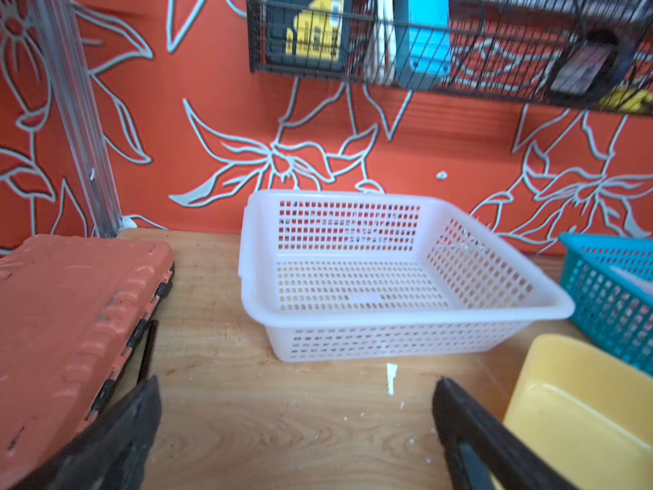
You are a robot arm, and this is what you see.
The TCP must translate sideways to align with the yellow tray at <593, 414>, by 12.3 inches to the right.
The fingertips would draw even with the yellow tray at <593, 414> after a forward move of 4.6 inches.
